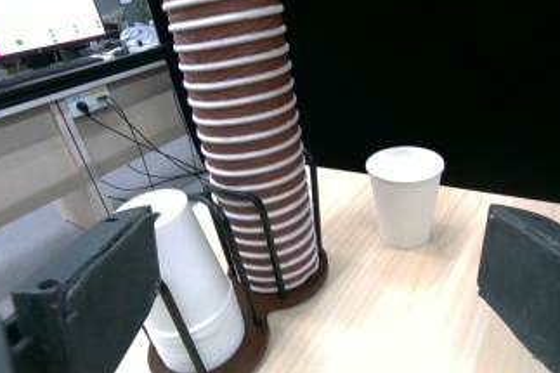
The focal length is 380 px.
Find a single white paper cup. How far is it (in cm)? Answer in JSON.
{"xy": [404, 195], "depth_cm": 35.9}
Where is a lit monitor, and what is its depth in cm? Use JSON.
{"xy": [18, 21], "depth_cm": 152.1}
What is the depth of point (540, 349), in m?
0.076
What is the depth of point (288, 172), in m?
0.312
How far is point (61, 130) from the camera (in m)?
1.428
